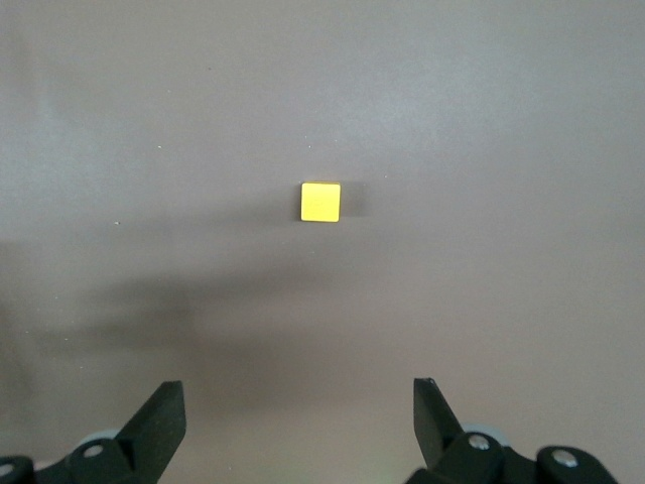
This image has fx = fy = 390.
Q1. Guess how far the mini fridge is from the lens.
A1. mini fridge not visible

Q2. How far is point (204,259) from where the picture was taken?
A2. 58.9 centimetres

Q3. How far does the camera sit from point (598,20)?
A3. 49.4 centimetres

